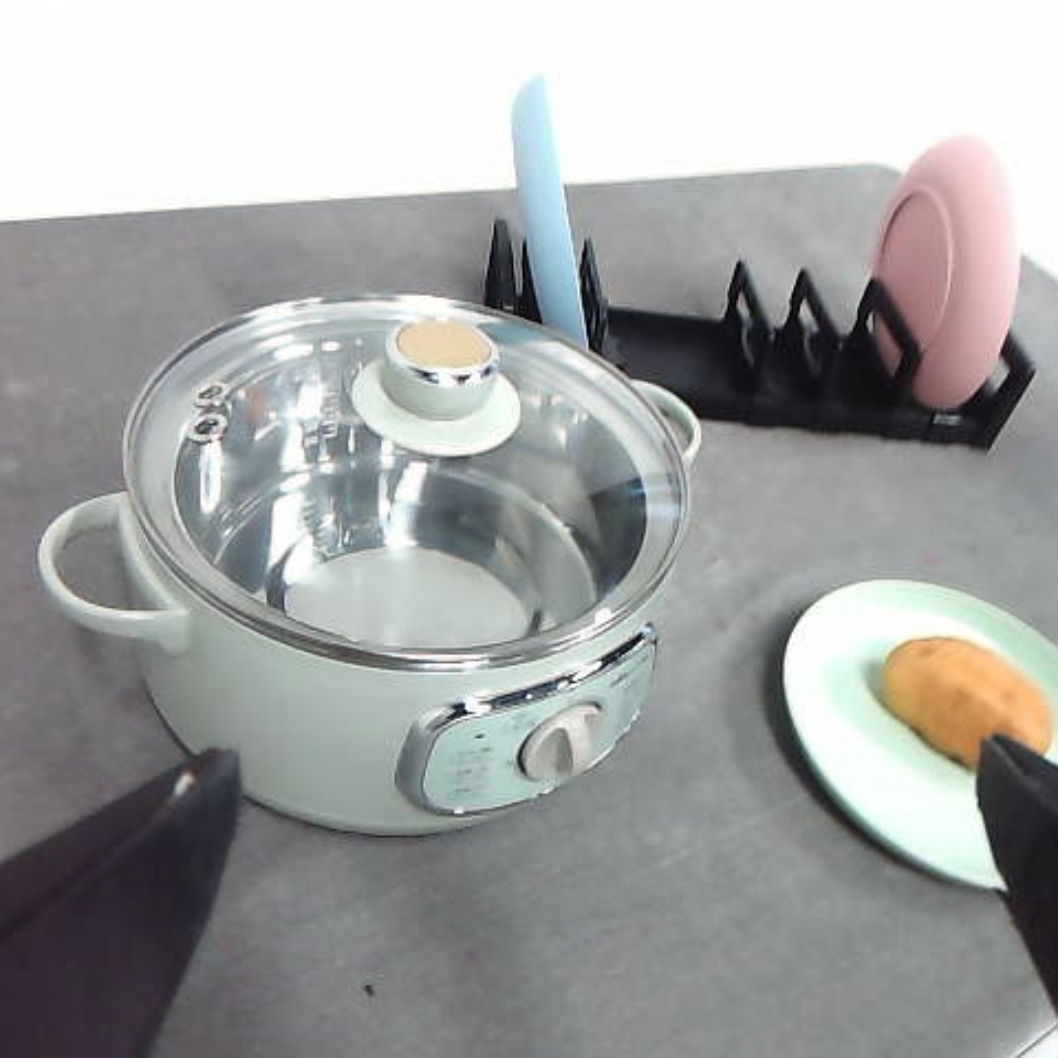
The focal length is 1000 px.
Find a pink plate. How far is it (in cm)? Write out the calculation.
Location: (944, 263)
Endpoints: (931, 149), (963, 401)
Apparent size = sqrt((963 - 931)^2 + (401 - 149)^2) = 254 px
Physical size: about 18.2 cm
Depth = focal length * physical size / apparent size = 1000 * 18.2 / 254 = 71.7 cm
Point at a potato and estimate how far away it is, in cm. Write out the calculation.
Location: (951, 688)
Endpoints: (932, 746), (1001, 660)
Apparent size = sqrt((1001 - 932)^2 + (746 - 660)^2) = 110 px
Physical size: about 6.1 cm
Depth = focal length * physical size / apparent size = 1000 * 6.1 / 110 = 55.5 cm
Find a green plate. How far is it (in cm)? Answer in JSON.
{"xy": [915, 799], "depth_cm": 54.1}
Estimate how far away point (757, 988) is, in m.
0.45
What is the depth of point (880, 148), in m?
1.22
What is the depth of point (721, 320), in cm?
82.7
